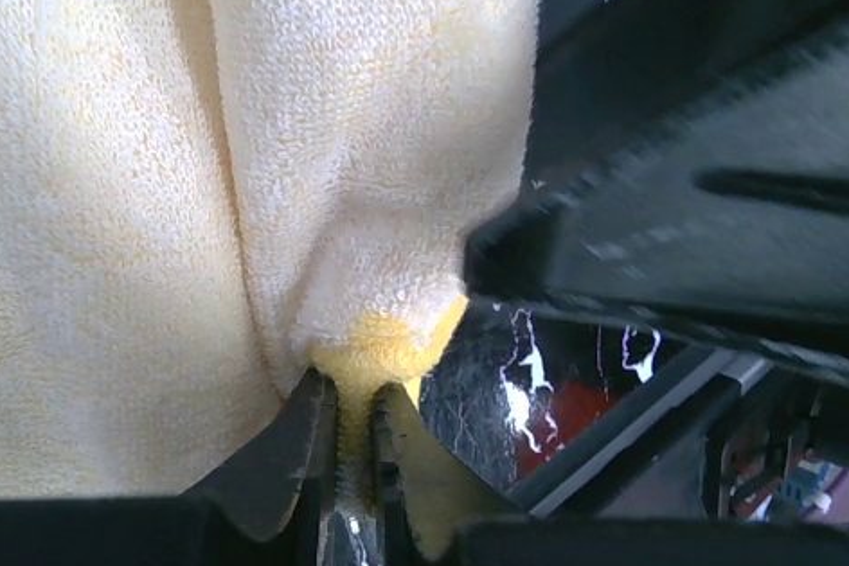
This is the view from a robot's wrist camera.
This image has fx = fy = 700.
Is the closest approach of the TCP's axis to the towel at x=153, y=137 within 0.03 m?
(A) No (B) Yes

A

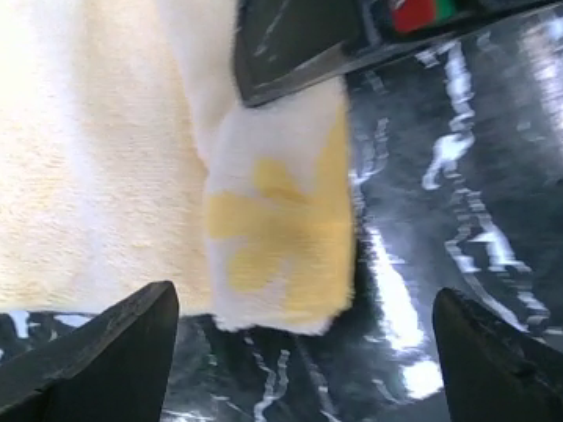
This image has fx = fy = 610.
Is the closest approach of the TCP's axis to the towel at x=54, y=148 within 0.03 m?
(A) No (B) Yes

A

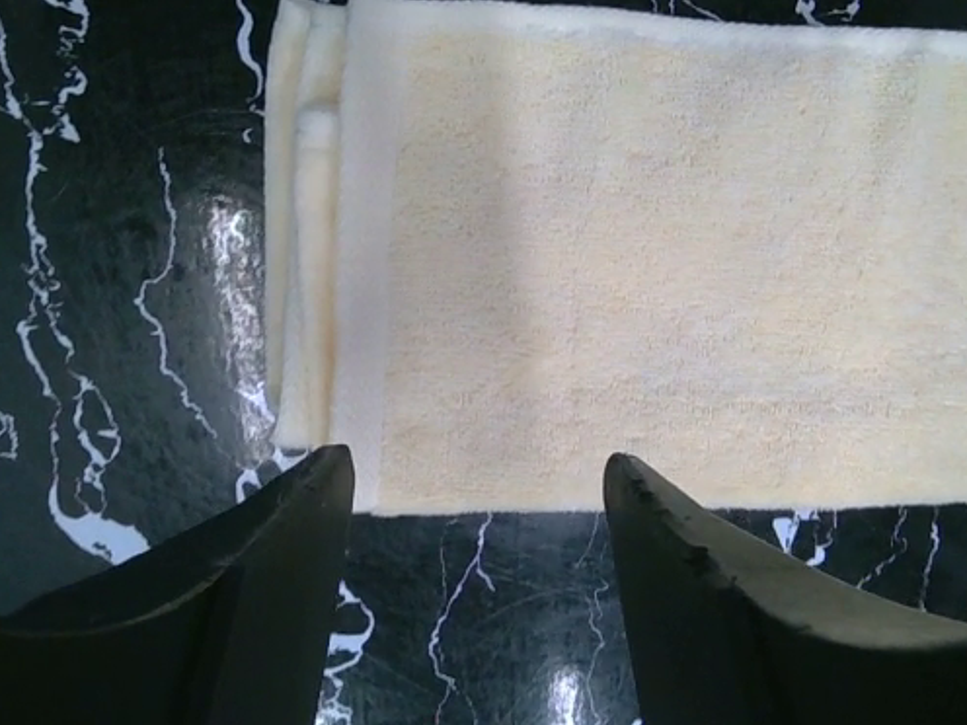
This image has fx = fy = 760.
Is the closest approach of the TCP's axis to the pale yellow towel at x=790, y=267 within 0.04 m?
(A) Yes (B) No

B

